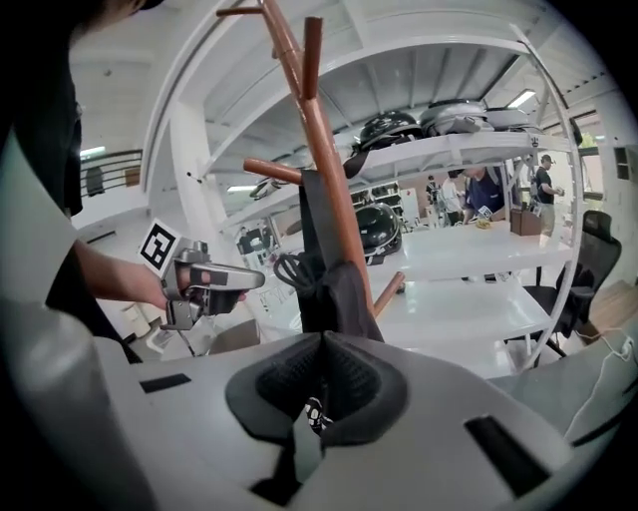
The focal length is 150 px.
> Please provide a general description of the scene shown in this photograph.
The photograph shows a bright indoor workspace seen through a wide-angle lens, with the dark pads of a gripper in the foreground. A reddish-brown wooden stand with pegs, draped with black material, rises in front of white shelving that holds dark, rounded objects. A person on the left holds a grey device bearing a black-and-white marker, and several other people are visible in the background.
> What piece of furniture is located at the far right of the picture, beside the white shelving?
A black office chair
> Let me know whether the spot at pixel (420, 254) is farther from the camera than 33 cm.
Yes
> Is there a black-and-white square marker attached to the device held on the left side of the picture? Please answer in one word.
Yes
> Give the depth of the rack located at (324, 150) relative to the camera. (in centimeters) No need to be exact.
15 cm
